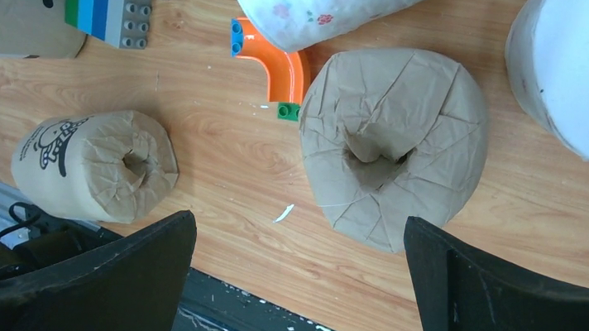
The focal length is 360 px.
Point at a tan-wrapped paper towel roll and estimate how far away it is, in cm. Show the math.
Pixel: (93, 162)
Endpoints: (89, 116), (100, 220)
Apparent size = sqrt((100 - 89)**2 + (220 - 116)**2) = 105 px
True size ~ 9.7 cm
Distance from the camera = focal length * true size / apparent size = 360 * 9.7 / 105 = 33.3 cm
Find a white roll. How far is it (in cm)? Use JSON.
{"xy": [587, 38], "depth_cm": 13.8}
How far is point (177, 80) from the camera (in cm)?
36.4
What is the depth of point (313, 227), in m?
0.347
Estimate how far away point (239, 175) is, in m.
0.366
